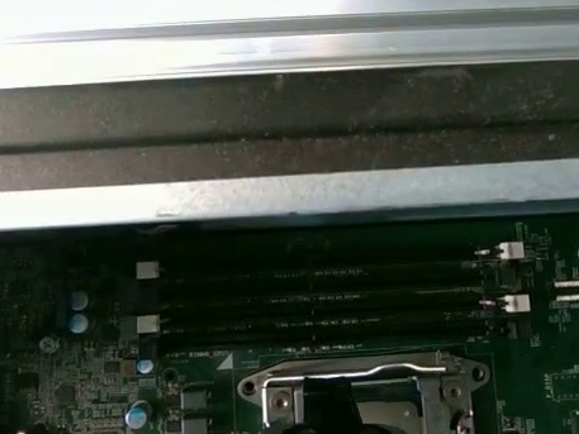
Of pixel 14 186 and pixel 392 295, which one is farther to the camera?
pixel 392 295

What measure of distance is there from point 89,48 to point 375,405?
0.212 meters

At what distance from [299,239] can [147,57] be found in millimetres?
120

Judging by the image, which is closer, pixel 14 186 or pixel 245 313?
pixel 14 186

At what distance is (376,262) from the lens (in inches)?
8.30

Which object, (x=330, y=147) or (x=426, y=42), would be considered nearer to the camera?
(x=330, y=147)

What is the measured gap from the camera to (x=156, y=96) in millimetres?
64

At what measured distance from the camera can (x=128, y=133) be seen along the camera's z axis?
0.064m

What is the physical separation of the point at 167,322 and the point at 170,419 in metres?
0.039

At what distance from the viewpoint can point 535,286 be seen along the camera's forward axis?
21.1 cm

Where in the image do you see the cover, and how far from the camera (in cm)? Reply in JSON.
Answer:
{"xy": [361, 380], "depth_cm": 20.4}

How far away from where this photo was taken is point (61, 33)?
24.7 cm

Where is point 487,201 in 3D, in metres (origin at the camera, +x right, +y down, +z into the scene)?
(0.026, -0.002, 0.065)

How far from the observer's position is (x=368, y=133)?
0.065 metres

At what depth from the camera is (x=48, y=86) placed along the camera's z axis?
2.53 inches

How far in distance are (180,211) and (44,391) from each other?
182 mm

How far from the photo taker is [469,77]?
0.064m

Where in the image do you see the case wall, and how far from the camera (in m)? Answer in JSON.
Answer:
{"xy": [298, 133], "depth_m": 0.065}

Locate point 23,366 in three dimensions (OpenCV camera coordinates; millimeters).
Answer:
(-110, 62, 209)
